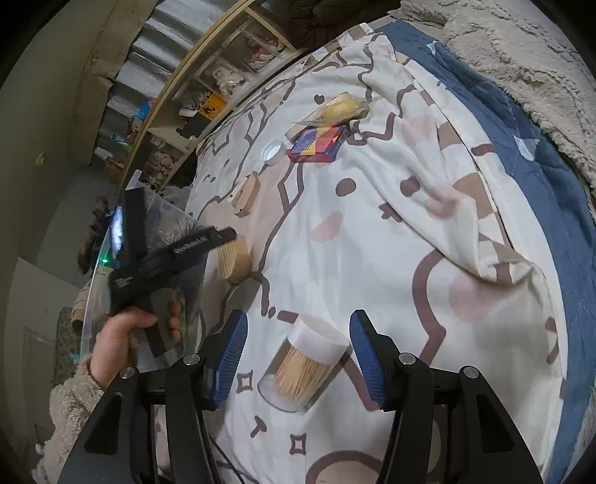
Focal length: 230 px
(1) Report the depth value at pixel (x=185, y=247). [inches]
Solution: Close to 7.6 in.
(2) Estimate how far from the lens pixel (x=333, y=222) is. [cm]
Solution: About 23.3 cm from the camera.
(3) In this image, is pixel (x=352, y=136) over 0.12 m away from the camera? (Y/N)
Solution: Y
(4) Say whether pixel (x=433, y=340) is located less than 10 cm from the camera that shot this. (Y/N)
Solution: N
